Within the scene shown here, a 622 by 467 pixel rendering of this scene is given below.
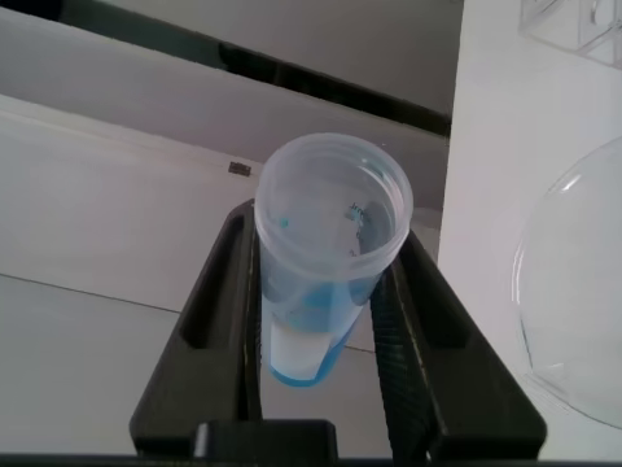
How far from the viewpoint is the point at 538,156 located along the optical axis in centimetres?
30.0

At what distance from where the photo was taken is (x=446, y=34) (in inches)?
59.79

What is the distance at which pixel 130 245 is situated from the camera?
87.8cm

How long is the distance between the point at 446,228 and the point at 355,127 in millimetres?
740

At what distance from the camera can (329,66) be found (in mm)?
1426

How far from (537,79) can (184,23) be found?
1242 millimetres

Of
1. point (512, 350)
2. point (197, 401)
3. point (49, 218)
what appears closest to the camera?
point (197, 401)

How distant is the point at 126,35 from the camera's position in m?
1.251

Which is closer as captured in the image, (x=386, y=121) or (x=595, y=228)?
(x=595, y=228)

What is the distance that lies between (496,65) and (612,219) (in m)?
0.286

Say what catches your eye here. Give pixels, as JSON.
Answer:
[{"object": "tube", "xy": [324, 247]}]

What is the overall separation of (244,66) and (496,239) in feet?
4.161

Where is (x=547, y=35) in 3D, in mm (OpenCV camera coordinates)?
(126, -106, 235)

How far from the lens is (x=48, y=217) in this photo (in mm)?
820

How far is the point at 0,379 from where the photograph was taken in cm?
84.2

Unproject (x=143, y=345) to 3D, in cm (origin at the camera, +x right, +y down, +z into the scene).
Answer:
(-39.2, 26.2, 94.6)

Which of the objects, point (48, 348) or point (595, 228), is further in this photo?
point (48, 348)

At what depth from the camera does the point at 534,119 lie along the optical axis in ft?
1.022
